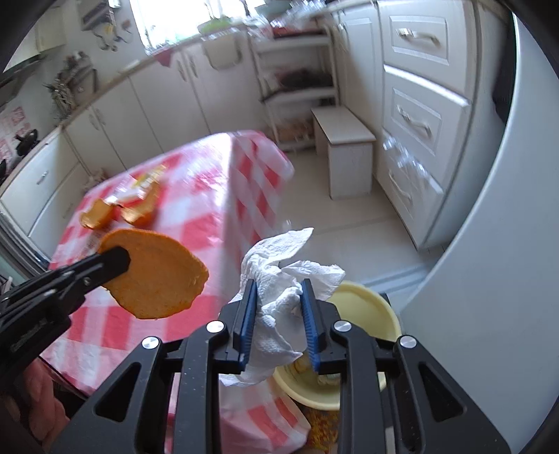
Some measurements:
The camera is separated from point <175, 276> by 5.2 inches.
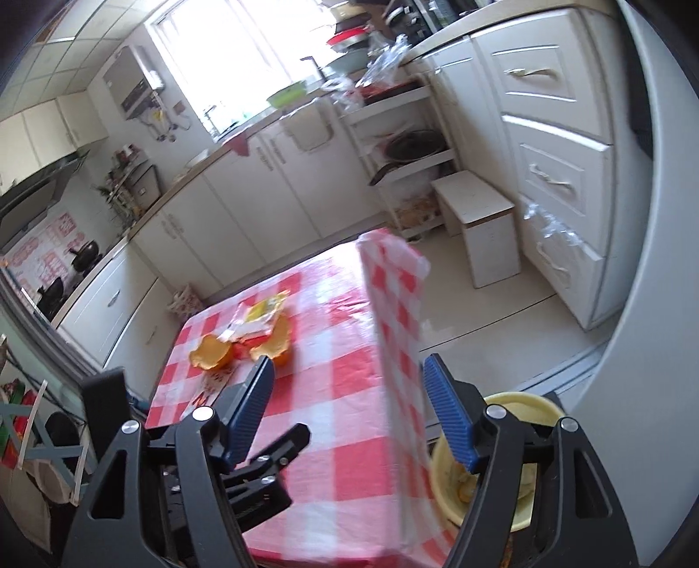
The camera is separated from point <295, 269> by 21.0 inches.
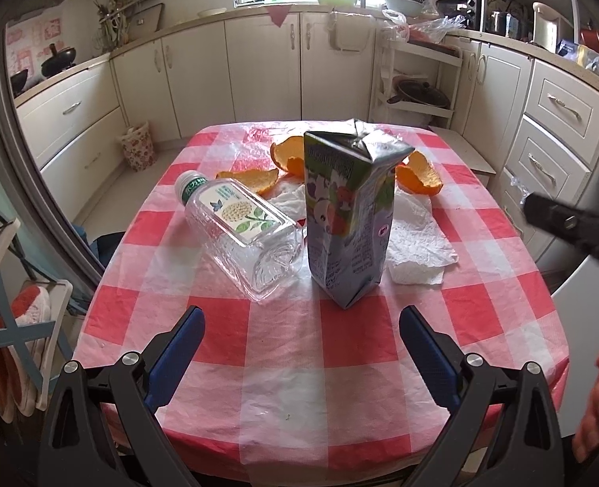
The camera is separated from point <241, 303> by 7.5 inches.
